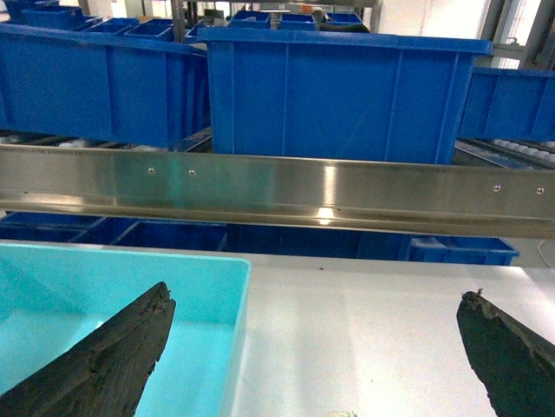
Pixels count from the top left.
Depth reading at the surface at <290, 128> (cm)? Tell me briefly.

The distance from the camera to the surface at <290, 128> is 45.7 cm.

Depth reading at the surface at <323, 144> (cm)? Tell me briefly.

The distance from the camera to the surface at <323, 144> is 46.7 cm.

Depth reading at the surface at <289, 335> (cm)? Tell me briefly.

The distance from the camera to the surface at <289, 335> is 43.1 cm.

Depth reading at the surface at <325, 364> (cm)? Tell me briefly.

The distance from the camera to the surface at <325, 364> is 39.7 cm.

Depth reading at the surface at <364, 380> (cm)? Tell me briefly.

The distance from the camera to the surface at <364, 380> is 38.2 cm.

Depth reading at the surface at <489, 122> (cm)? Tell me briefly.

The distance from the camera to the surface at <489, 122> is 89.6 cm.

